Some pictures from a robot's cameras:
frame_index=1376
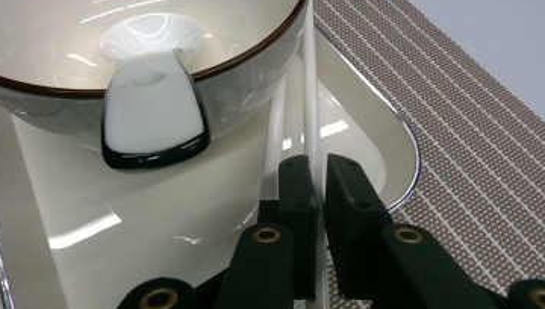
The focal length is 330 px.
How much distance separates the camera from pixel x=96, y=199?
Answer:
The distance between the lens and pixel x=96, y=199 is 132 millimetres.
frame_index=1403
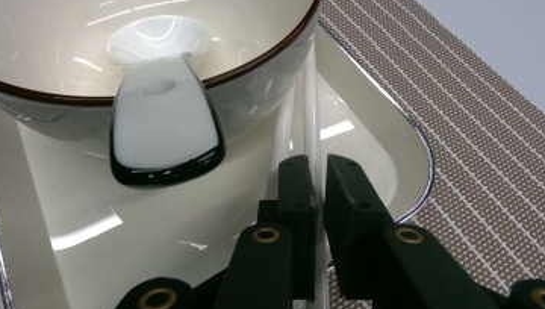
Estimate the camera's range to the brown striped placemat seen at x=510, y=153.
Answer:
Along the camera's viewing axis, the brown striped placemat seen at x=510, y=153 is 152 millimetres out.
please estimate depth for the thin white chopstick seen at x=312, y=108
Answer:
From the lens, the thin white chopstick seen at x=312, y=108 is about 131 millimetres away.
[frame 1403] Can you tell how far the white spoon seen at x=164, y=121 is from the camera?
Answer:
The estimated depth of the white spoon seen at x=164, y=121 from the camera is 54 millimetres.
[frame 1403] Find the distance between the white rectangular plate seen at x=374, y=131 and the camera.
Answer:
The camera is separated from the white rectangular plate seen at x=374, y=131 by 149 millimetres.
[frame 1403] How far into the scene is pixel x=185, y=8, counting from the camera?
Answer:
Measured from the camera, pixel x=185, y=8 is 151 millimetres away.
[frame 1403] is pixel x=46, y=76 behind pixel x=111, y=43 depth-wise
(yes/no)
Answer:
no
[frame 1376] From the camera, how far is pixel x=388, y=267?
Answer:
The distance between the lens and pixel x=388, y=267 is 65 millimetres.
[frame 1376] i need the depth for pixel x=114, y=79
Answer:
The distance between the lens and pixel x=114, y=79 is 68 millimetres.
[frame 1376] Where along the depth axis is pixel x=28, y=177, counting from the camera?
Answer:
From the lens, pixel x=28, y=177 is about 135 millimetres away.
